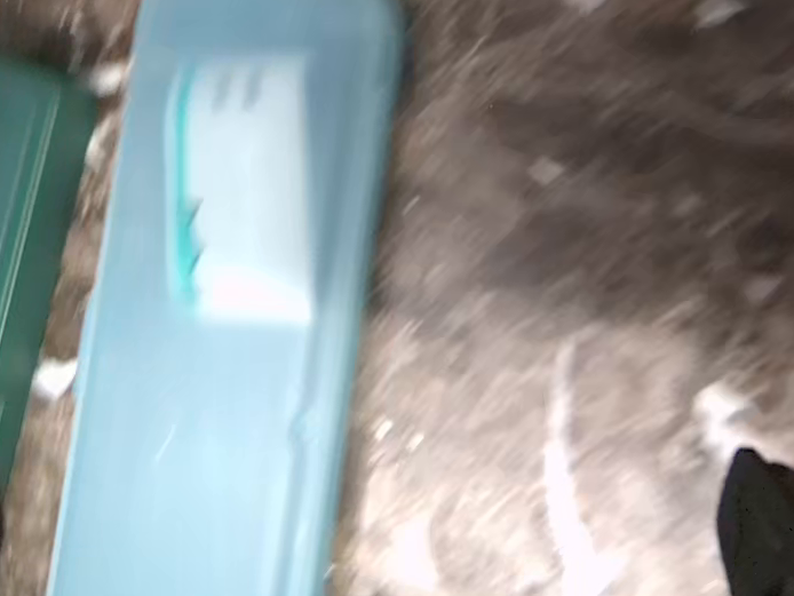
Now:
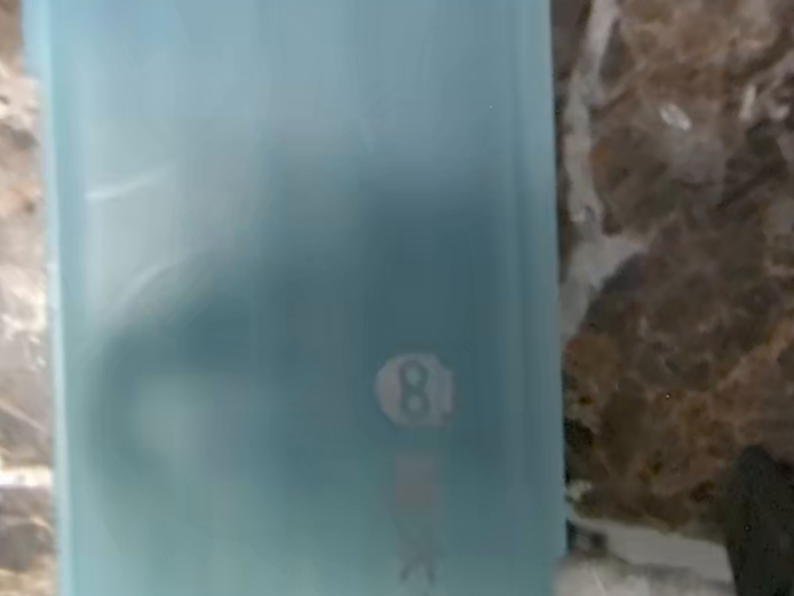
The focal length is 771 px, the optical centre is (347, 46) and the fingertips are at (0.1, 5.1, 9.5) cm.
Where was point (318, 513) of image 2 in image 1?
out of view
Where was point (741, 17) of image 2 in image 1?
[655, 396]
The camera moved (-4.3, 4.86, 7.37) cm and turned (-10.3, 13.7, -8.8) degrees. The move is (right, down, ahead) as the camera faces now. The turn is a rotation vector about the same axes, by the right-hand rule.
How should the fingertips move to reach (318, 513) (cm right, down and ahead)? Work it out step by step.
Match in image 1: out of view, so can't triangulate
Depth ~ 10.0 cm
Right of the camera ~ -0.4 cm
Down from the camera ~ 5.7 cm
From the fingertips = (right, down, depth) - fingertips = (-0.4, 5.7, 10.0) - (0.1, 5.1, 9.5) = (-0.5, 0.6, 0.5) cm
Would closing now pinch that exact spot? yes
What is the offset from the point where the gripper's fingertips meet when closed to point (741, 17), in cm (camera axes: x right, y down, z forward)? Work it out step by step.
Match in image 1: (655, 396)
Lens distortion: small
Corrected for the turn = (655, 396) rotated by (10.3, -13.7, 8.8) degrees = (405, 250)
Parallax in x = 405 - 741 = -336 px
Pixels from centre = 405 - 347 = 58 px
Depth = (focal length * move right - pixels from centre * move ahead) / parallax = (771 * (-4.3) - 58 * 7.37) / (-336) = (-3315.3 - 427.46) / (-336) = -3742.76 / (-336) = 11.1 cm
Right of the camera = (x - centre x) * depth / focal length = (741 - 347) * 11.1 / 771 = 5.7 cm
Down from the camera = (y - centre y) * depth / focal length = (17 - 46) * 11.1 / 771 = -0.4 cm
From the fingertips = (right, down, depth) - fingertips = (5.7, -0.4, 11.1) - (0.1, 5.1, 9.5) = (5.6, -5.5, 1.6) cm
Would closing now pinch that exact spot? no
